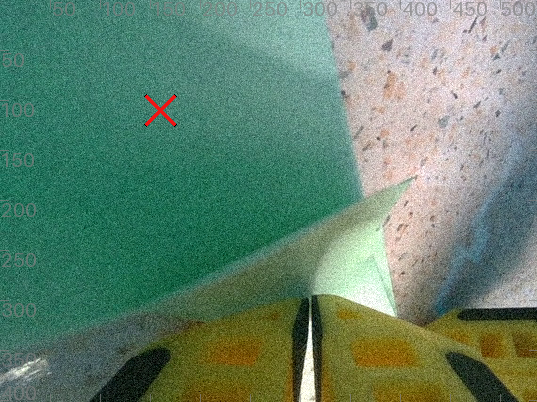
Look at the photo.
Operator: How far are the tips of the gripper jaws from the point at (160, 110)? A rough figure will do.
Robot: 63 millimeters
